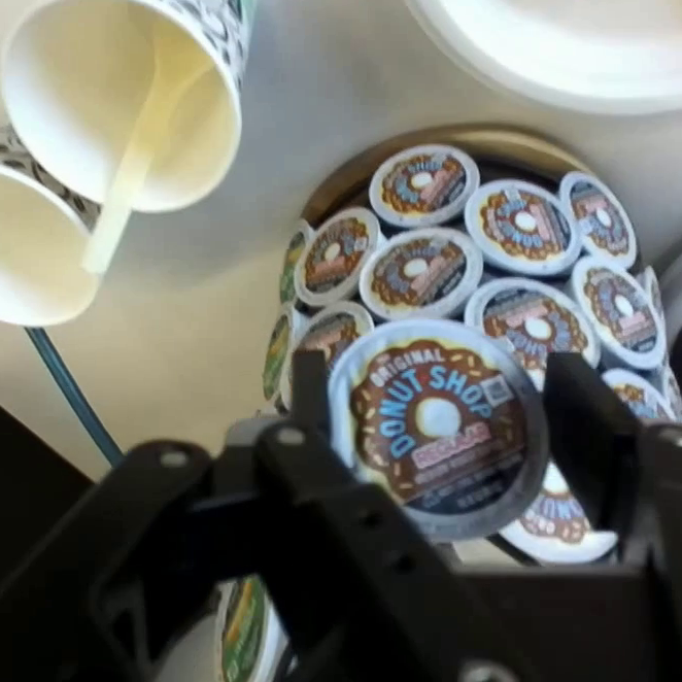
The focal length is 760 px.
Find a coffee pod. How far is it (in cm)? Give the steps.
Pixel: (428, 178)
Edge pixels: (369, 192), (479, 179)
Span in the image = sqrt((479 - 369)^2 + (192 - 179)^2) = 111 px
True span ≈ 5.0 cm
Depth = focal length * true span / span in the image = 760 * 5.0 / 111 = 34.2 cm
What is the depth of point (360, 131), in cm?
39.2
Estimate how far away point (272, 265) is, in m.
0.465
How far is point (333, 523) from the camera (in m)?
0.095
